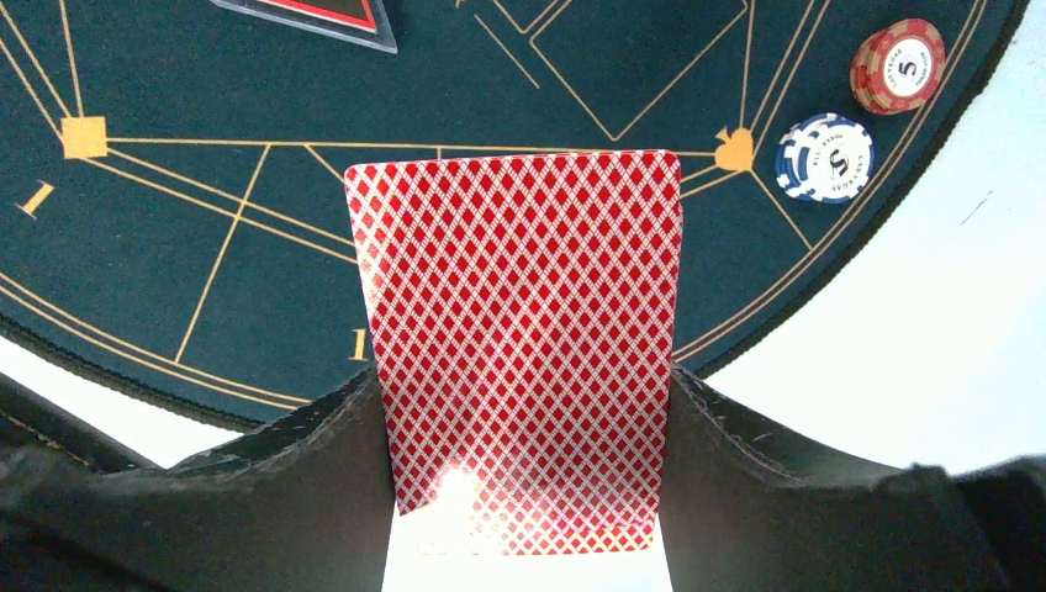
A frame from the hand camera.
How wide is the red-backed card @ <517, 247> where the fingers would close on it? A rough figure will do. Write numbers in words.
Six centimetres
